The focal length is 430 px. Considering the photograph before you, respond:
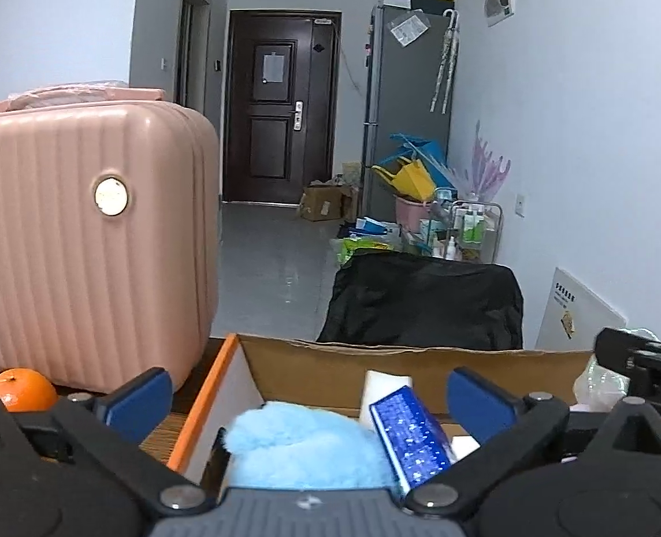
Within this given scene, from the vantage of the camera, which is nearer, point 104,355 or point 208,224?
point 104,355

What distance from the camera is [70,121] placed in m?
0.237

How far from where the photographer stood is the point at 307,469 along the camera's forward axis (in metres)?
0.163

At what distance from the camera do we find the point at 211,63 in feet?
11.996

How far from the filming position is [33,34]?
1.972m

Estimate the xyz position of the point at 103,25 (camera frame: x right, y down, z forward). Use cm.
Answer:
(-132.9, -144.6, 201.0)

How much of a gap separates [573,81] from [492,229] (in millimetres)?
783

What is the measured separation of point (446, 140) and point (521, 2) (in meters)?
1.284

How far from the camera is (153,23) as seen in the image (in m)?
2.321

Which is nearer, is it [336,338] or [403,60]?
[336,338]

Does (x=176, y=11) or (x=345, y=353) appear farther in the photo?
(x=176, y=11)

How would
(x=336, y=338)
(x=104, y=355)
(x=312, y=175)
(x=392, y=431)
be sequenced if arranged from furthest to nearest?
(x=312, y=175) → (x=336, y=338) → (x=104, y=355) → (x=392, y=431)

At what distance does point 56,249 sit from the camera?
0.265m

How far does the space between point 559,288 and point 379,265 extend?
649mm

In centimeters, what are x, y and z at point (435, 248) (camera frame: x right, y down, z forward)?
(52.0, -10.0, 208.9)

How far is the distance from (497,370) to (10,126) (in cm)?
41.7

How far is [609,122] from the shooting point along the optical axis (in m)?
1.013

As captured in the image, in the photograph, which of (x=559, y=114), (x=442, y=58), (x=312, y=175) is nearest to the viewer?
(x=559, y=114)

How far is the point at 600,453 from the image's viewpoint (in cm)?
6.5

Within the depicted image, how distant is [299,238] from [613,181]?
9.163ft

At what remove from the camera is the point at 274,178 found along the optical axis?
4575 millimetres

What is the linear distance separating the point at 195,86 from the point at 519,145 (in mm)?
2891

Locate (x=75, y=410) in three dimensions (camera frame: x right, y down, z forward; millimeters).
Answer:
(-57, 32, 82)
